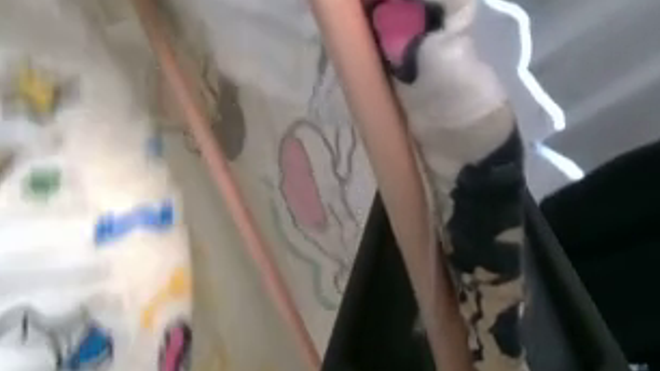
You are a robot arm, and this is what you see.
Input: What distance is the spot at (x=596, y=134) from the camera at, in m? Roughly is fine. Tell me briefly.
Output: It's 1.5 meters away.
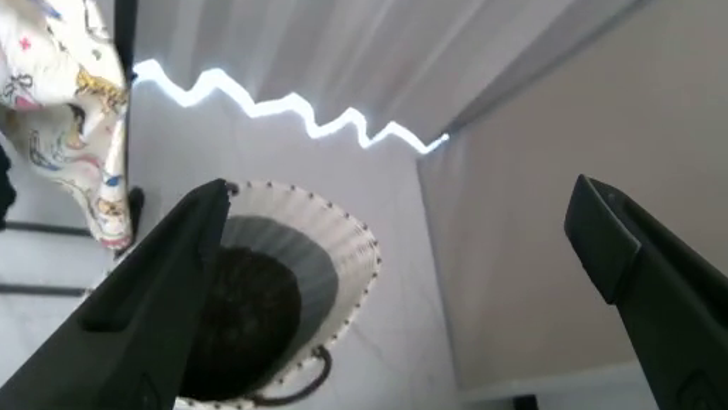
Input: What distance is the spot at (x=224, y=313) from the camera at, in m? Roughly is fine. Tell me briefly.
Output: It's 1.1 meters away.
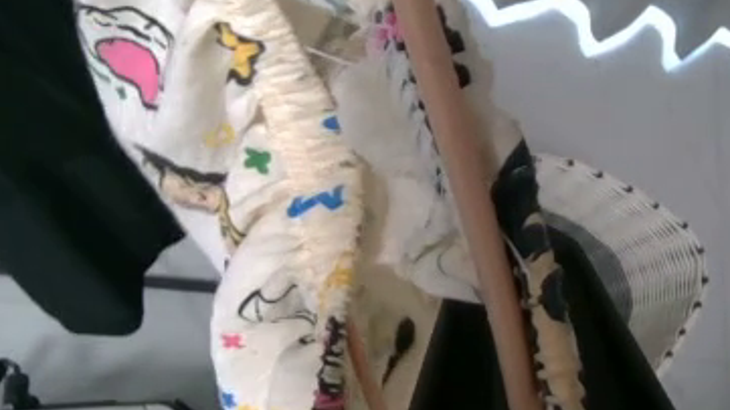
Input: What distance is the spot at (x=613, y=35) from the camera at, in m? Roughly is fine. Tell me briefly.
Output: It's 1.3 meters away.
